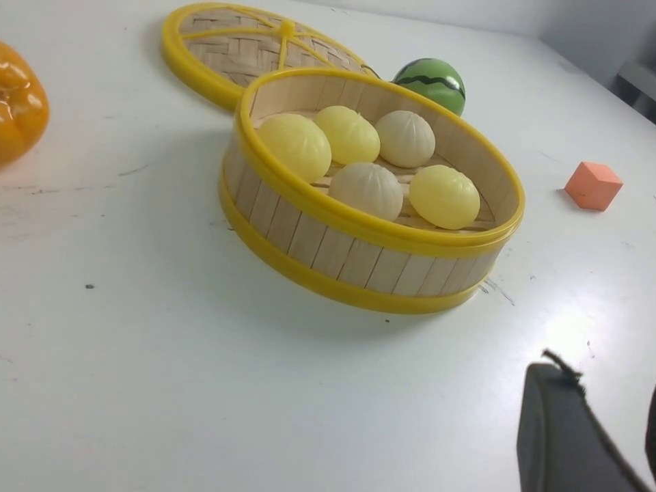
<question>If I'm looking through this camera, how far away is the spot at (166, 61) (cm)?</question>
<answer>Depth: 57.2 cm.</answer>
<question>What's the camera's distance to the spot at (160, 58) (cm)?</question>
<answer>58.3 cm or so.</answer>
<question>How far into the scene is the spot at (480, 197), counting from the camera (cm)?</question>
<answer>I'd say 50.3 cm.</answer>
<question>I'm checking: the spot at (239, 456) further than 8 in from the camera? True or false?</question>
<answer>True.</answer>
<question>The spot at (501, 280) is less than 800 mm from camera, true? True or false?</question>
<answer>True.</answer>
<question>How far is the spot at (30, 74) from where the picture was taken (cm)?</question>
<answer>38.2 cm from the camera.</answer>
